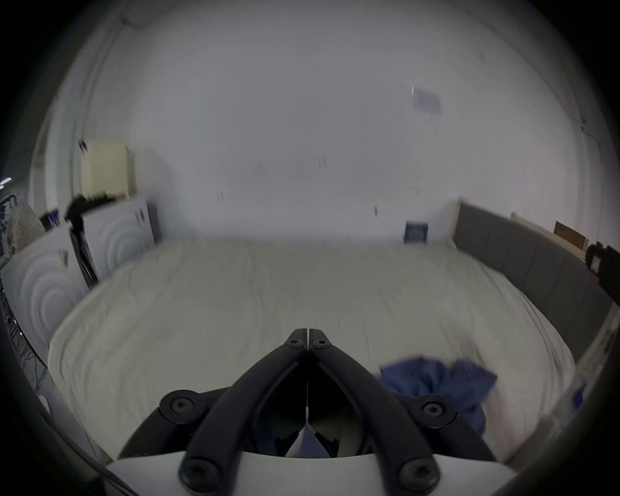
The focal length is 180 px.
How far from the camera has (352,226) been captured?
111.2 cm

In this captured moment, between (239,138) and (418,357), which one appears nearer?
(418,357)

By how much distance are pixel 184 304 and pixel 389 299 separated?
670 millimetres

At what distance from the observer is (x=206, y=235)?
3.837 ft

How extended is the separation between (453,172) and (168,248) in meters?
1.88

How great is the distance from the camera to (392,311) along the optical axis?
49.7cm

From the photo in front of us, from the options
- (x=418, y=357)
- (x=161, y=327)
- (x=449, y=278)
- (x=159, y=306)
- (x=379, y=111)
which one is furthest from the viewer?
(x=379, y=111)

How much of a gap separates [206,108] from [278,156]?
0.63 meters

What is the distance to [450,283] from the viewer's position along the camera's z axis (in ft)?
1.97

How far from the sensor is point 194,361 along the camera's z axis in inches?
12.57

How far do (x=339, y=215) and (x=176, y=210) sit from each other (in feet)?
3.82

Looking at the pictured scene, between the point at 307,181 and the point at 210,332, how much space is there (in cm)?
89.8

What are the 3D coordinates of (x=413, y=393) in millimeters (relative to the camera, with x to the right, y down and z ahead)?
(215, 300, 262)

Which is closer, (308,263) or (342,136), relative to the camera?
(308,263)

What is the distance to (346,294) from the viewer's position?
1.901 feet

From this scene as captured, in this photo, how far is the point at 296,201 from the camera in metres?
1.07

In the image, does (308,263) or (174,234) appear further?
(174,234)

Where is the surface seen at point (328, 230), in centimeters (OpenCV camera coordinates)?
(11.6, -10.9, 112.6)

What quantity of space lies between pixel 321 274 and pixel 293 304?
20.2 cm

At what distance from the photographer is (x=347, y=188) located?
1.03m

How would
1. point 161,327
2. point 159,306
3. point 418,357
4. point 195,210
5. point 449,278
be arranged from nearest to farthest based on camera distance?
1. point 418,357
2. point 161,327
3. point 159,306
4. point 449,278
5. point 195,210

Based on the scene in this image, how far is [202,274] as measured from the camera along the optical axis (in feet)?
2.17

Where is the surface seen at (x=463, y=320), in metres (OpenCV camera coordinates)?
(0.481, 0.227, 0.416)
